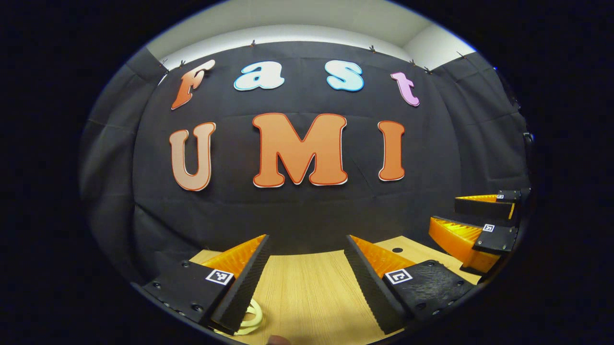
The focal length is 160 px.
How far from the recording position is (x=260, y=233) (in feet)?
1.574

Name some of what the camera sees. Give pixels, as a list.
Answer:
- black cloth wall (307, 215)
- light wooden table (307, 292)
